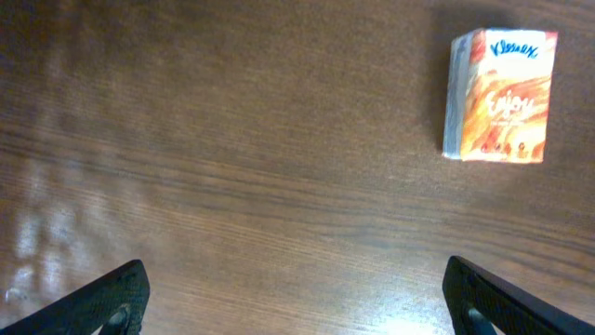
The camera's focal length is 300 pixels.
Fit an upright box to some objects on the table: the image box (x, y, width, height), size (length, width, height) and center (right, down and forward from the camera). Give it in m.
- orange Kleenex tissue pack: [443, 29, 115, 135]; [0.074, 0.053, 0.030]; [0.121, -0.042, 0.185] m

